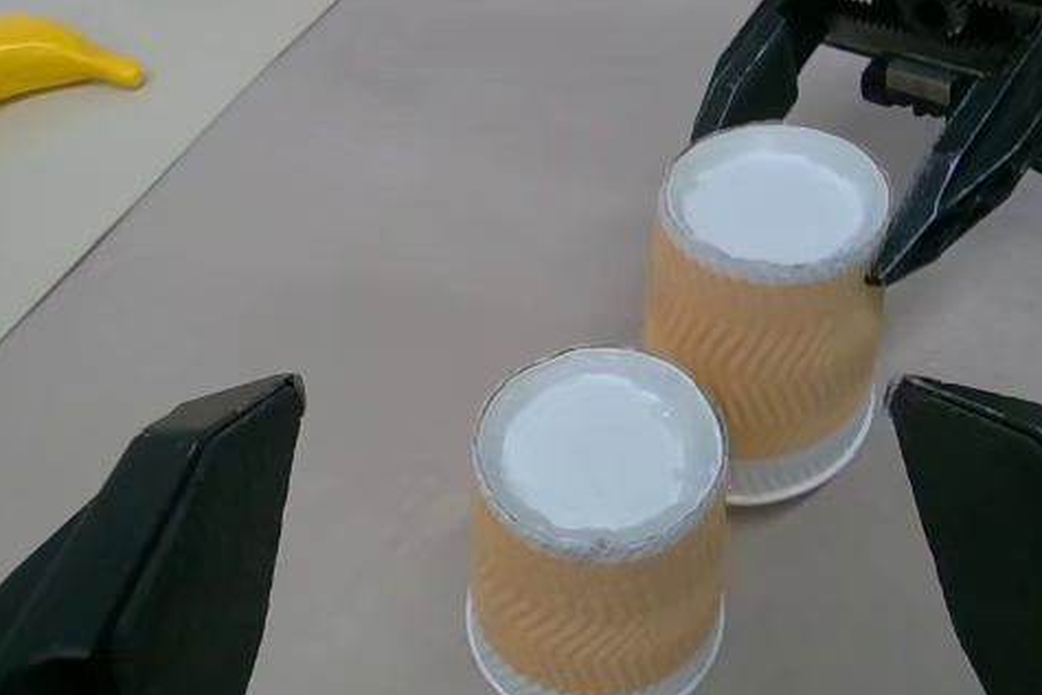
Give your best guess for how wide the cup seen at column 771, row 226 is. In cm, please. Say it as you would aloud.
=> six centimetres
